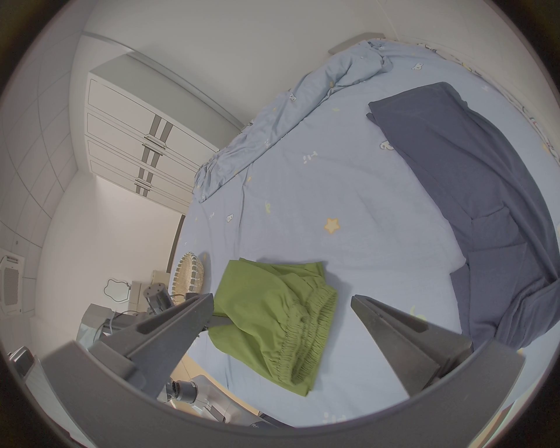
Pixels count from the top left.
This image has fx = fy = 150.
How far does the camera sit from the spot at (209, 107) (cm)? 125.9 centimeters.
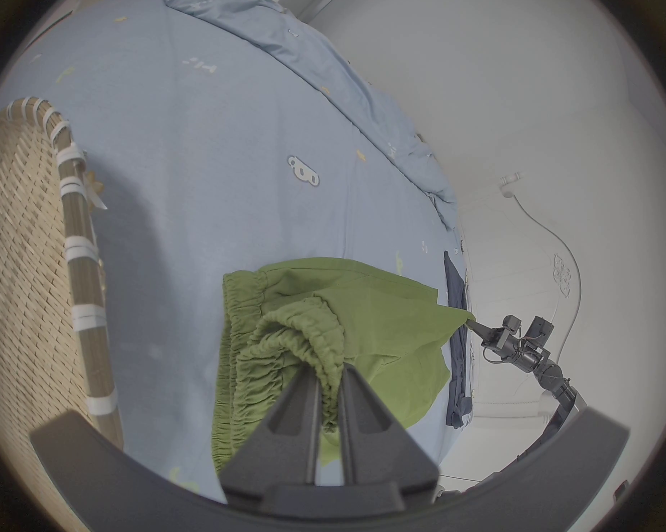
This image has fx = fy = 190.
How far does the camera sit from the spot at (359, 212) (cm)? 29.2 centimeters.
